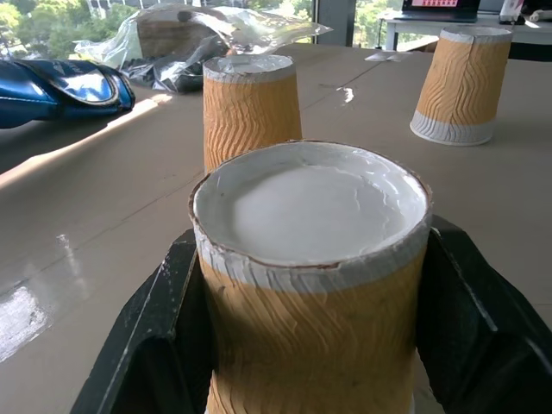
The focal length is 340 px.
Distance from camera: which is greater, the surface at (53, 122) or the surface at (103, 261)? The surface at (53, 122).
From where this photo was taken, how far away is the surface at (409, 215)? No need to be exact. Approx. 7 cm.
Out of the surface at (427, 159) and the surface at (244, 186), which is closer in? The surface at (244, 186).
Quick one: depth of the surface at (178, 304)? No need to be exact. Approx. 6 cm.
